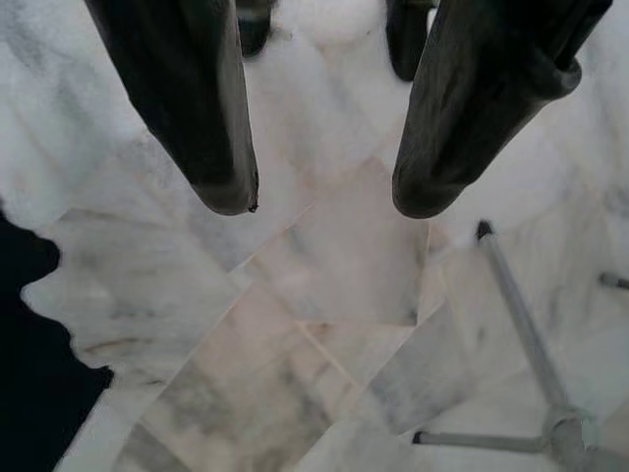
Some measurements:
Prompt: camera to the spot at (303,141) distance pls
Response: About 0.641 metres

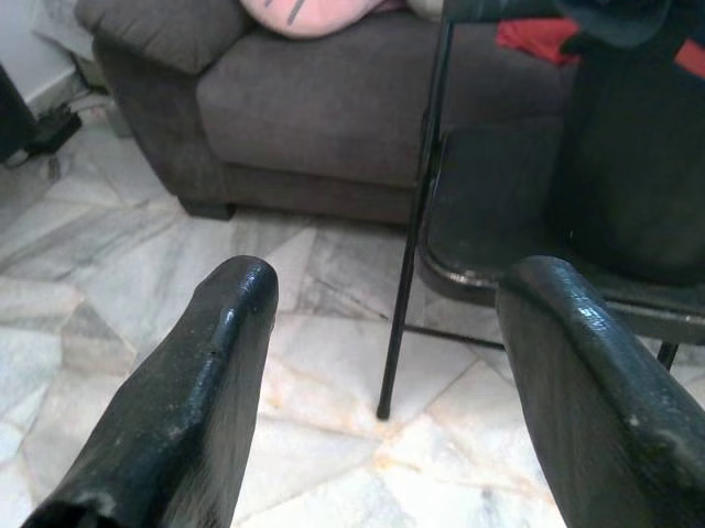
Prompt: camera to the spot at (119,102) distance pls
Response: About 0.917 metres

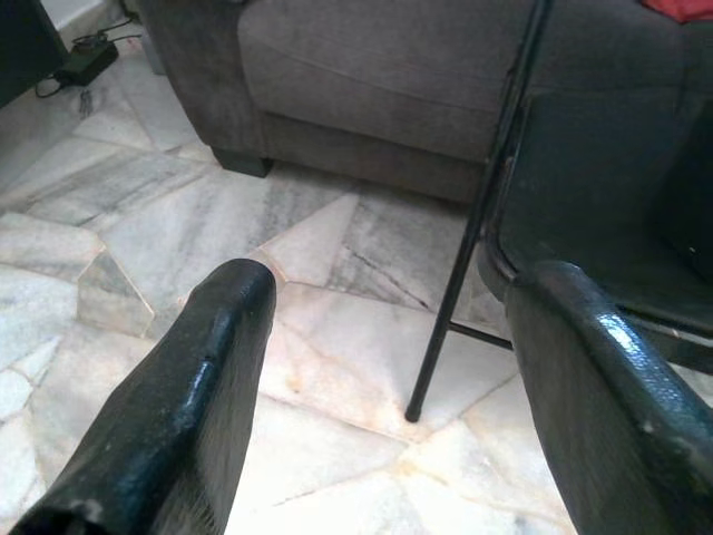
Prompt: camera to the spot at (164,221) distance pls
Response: About 0.983 metres

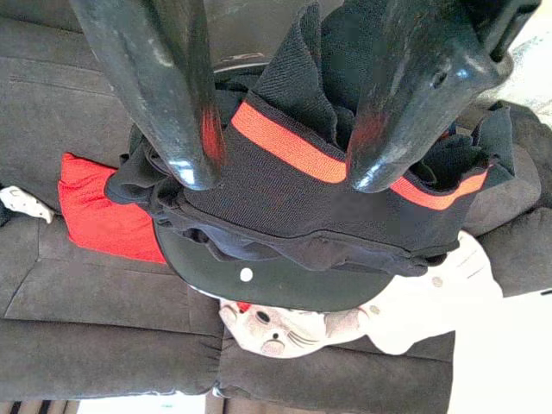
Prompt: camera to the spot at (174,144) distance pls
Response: About 0.074 metres

